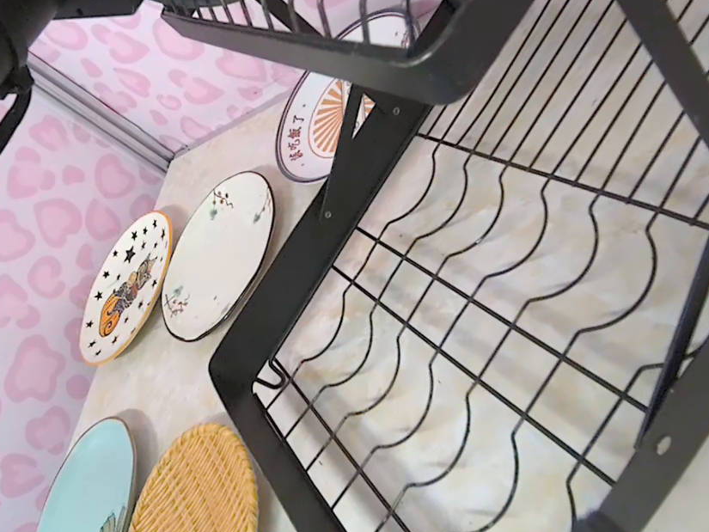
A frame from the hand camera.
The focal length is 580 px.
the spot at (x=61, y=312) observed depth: 82.9 cm
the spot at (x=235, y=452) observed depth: 48.9 cm
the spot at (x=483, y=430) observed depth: 35.4 cm
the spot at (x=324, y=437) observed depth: 43.1 cm
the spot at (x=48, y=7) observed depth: 20.0 cm
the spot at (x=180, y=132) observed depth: 91.0 cm
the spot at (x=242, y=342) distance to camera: 46.7 cm
